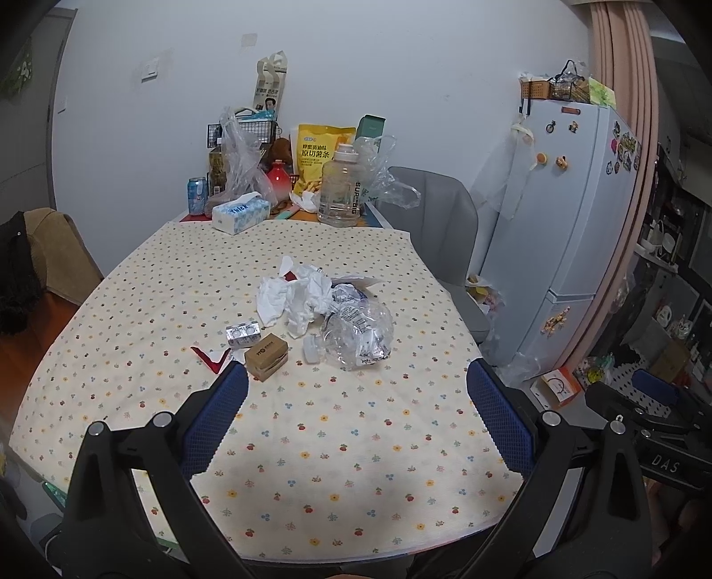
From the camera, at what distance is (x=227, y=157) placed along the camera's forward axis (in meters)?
0.732

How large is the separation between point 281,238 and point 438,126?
0.930 metres

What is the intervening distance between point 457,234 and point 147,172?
1487 mm

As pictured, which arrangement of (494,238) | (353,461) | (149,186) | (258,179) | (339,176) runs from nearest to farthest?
(353,461)
(339,176)
(258,179)
(149,186)
(494,238)

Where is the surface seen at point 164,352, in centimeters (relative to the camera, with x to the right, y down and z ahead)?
(-24.8, 8.7, 28.4)

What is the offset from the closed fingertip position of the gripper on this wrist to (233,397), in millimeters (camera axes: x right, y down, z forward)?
(-48, 10, -36)

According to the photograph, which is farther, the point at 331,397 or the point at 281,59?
the point at 281,59

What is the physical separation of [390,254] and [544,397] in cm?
127.1

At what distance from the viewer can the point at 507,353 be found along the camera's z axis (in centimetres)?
121.9

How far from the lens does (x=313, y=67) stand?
2.800ft

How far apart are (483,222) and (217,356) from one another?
1419mm

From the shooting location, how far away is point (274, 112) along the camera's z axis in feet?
2.847

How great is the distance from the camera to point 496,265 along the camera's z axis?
1345mm

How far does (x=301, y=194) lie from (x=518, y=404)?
3.095 feet

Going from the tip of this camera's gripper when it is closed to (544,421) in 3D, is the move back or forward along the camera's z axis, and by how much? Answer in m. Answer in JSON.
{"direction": "back", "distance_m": 0.069}

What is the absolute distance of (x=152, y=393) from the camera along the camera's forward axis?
23.0cm

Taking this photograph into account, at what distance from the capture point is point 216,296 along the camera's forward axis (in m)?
0.404

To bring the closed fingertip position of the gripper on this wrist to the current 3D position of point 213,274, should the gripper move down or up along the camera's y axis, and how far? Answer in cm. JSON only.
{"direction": "up", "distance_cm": 5.6}

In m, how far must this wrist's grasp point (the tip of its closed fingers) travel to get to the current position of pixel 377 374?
0.207

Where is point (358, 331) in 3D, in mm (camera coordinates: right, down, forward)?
(3, 52, 309)

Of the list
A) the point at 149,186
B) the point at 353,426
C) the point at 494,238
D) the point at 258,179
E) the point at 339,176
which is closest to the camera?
the point at 353,426

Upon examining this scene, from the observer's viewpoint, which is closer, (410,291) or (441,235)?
(410,291)

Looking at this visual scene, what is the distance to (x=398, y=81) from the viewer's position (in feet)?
3.066

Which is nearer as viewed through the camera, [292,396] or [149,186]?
[292,396]

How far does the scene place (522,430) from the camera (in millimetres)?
63

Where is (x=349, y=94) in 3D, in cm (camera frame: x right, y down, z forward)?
(-2.8, -79.9, 94.5)

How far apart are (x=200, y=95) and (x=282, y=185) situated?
64.4 cm
